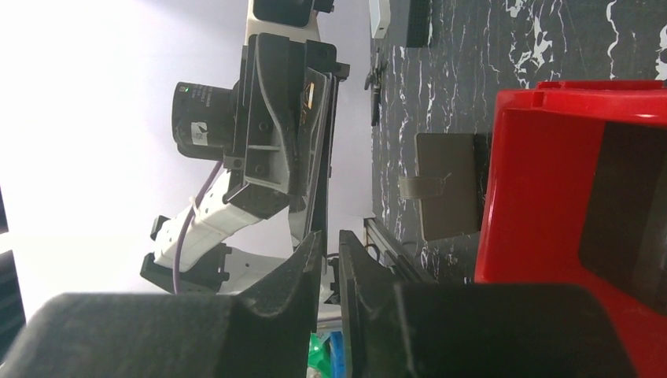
Which one is more in the foreground, the spot at pixel <612, 261> or the spot at pixel <108, 27>? Use a full sentence.
Between the spot at pixel <612, 261> and the spot at pixel <108, 27>, the one closer to the camera is the spot at pixel <612, 261>.
How far from the camera would you say the spot at pixel <396, 257> is? Use a full sentence.
The distance from the camera to the spot at pixel <396, 257> is 0.688 meters.
How far from the camera would you say the spot at pixel <365, 254> is? Use a full sentence.
Looking through the camera, the spot at pixel <365, 254> is about 0.111 meters away.
What's the depth of the spot at pixel <635, 313> in this frame? Use a full sentence.
From the viewpoint of this photo, the spot at pixel <635, 313> is 0.032 meters away.
